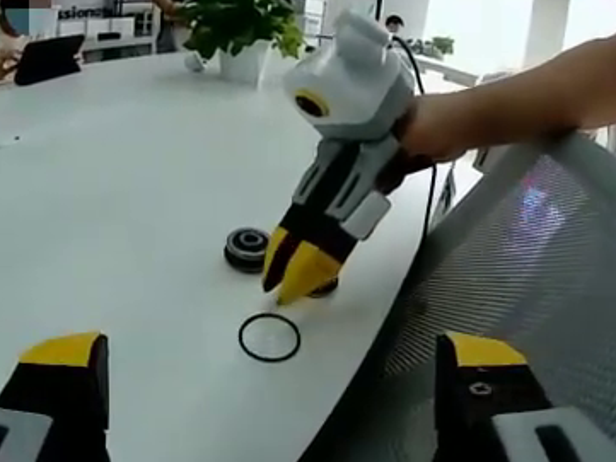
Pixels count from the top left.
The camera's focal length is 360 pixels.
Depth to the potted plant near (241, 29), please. 803 mm
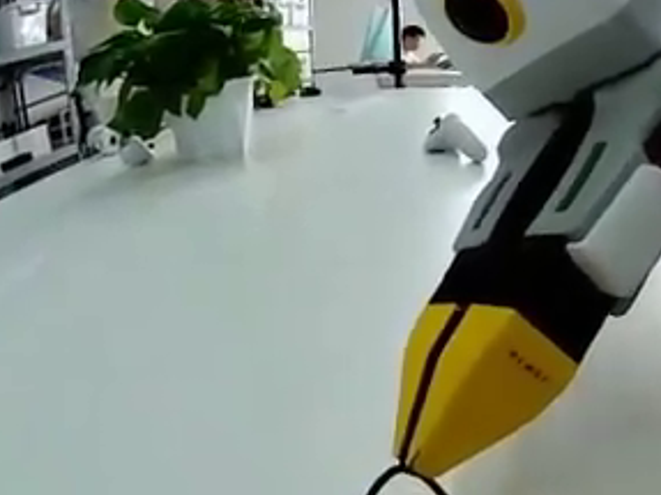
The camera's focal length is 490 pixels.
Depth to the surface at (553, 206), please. 117 mm
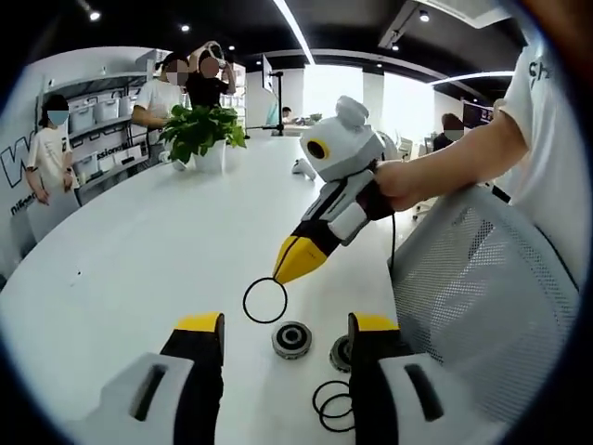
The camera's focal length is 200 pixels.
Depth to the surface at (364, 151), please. 173 mm
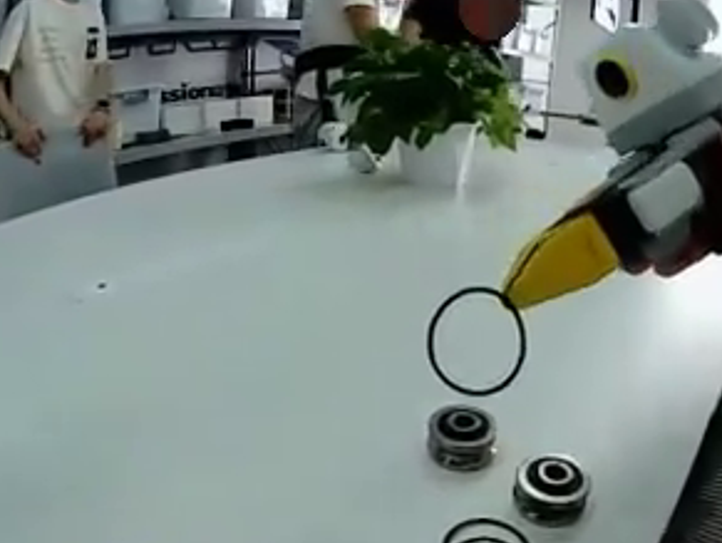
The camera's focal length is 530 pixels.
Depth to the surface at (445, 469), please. 284 mm
